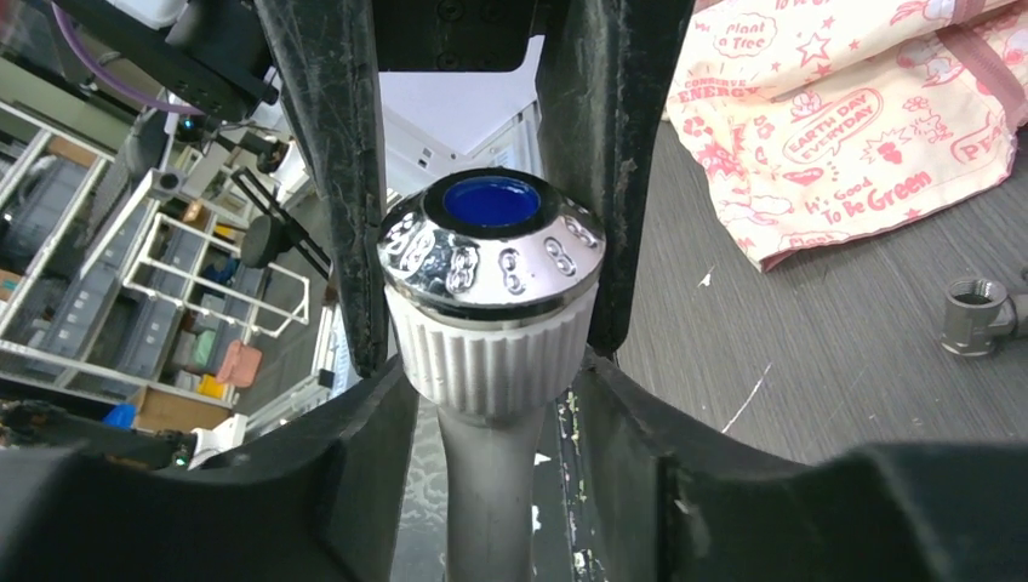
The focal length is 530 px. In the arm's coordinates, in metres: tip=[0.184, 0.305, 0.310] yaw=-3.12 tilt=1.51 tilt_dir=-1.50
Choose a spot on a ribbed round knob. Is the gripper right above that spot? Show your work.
Ribbed round knob: at (490, 245)
Spot straight below the gripper: (496, 360)
Gap right in the image ≈ 0.038 m
Gap up in the image ≈ -0.008 m (as if seen from straight overhead; perspective puts the point's pixel above the landing spot)
Image right, in the arm's axes = (cos(yaw), sin(yaw)) = (cos(-3.12), sin(-3.12)) = (-1.000, -0.022)
Image up, in the arm's axes = (-sin(yaw), cos(yaw)) = (0.022, -1.000)
Move = gap right * image right + gap up * image up = 0.038 * (-1.000, -0.022) + (-0.008) * (0.022, -1.000) = (-0.038, 0.007) m
New position = tip + move = (0.184, 0.305) + (-0.038, 0.007) = (0.146, 0.312) m
Distance to move = sqrt((-0.038)^2 + 0.007^2) = 0.039 m
Lined up (within 0.02 m)? 0.039 >= 0.02, so no
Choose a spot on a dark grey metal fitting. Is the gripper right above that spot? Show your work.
Dark grey metal fitting: at (987, 312)
Spot straight below the gripper: (496, 360)
Gap right in the image ≈ 0.135 m
Gap up in the image ≈ 0.083 m
Image right, in the arm's axes = (cos(yaw), sin(yaw)) = (cos(-3.12), sin(-3.12)) = (-1.000, -0.022)
Image up, in the arm's axes = (-sin(yaw), cos(yaw)) = (0.022, -1.000)
Move = gap right * image right + gap up * image up = 0.135 * (-1.000, -0.022) + 0.083 * (0.022, -1.000) = (-0.133, -0.086) m
New position = tip + move = (0.184, 0.305) + (-0.133, -0.086) = (0.051, 0.219) m
Distance to move = sqrt((-0.133)^2 + (-0.086)^2) = 0.158 m
Lined up (within 0.02 m)? 0.158 >= 0.02, so no
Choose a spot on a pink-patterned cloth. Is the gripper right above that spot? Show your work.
Pink-patterned cloth: at (847, 106)
Spot straight below the gripper: (496, 360)
Gap right in the image ≈ 0.136 m
Gap up in the image ≈ 0.300 m
Image right, in the arm's axes = (cos(yaw), sin(yaw)) = (cos(-3.12), sin(-3.12)) = (-1.000, -0.022)
Image up, in the arm's axes = (-sin(yaw), cos(yaw)) = (0.022, -1.000)
Move = gap right * image right + gap up * image up = 0.136 * (-1.000, -0.022) + 0.300 * (0.022, -1.000) = (-0.129, -0.303) m
New position = tip + move = (0.184, 0.305) + (-0.129, -0.303) = (0.055, 0.002) m
Distance to move = sqrt((-0.129)^2 + (-0.303)^2) = 0.329 m
Lined up (within 0.02 m)? 0.329 >= 0.02, so no
